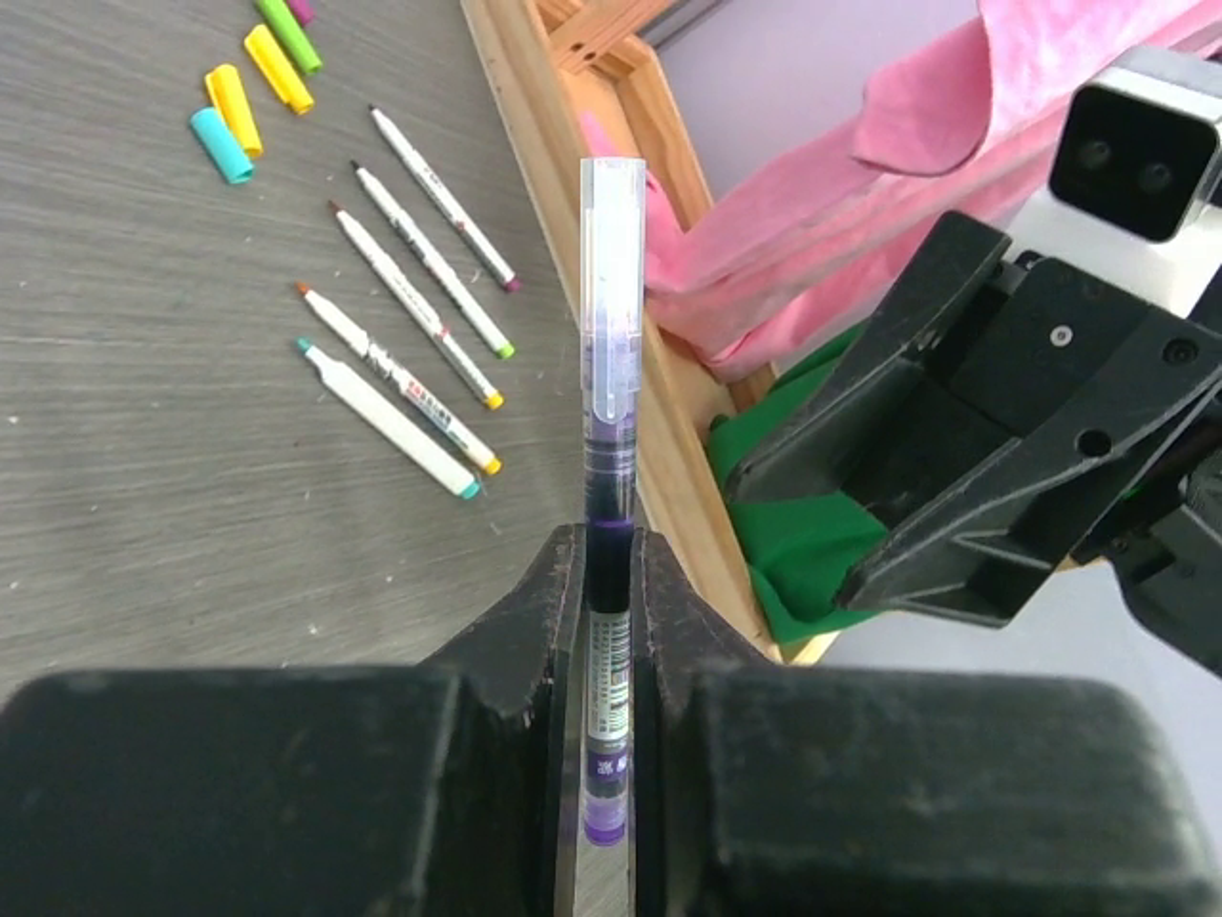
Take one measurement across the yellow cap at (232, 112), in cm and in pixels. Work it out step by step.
Actual size ~ 4.2 cm
Edges: (218, 68), (246, 153)
Apparent size = sqrt((246 - 218)**2 + (153 - 68)**2) = 89 px
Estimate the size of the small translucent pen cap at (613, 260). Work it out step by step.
Actual size ~ 4.4 cm
Edges: (613, 157), (613, 423)
Apparent size = 423 - 157 = 266 px
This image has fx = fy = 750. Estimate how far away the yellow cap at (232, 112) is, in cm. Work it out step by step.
Depth = focal length * actual size / apparent size = 750 * 4.2 / 89 = 35.4 cm
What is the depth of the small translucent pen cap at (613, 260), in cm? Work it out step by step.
Depth = focal length * actual size / apparent size = 750 * 4.4 / 266 = 12.4 cm
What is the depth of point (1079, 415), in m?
0.20
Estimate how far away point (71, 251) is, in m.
0.27
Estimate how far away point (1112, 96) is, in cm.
20.8
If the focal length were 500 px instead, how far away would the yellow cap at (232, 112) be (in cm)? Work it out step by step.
Depth = focal length * actual size / apparent size = 500 * 4.2 / 89 = 23.6 cm
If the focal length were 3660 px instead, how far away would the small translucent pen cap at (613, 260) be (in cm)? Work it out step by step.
Depth = focal length * actual size / apparent size = 3660 * 4.4 / 266 = 60.5 cm
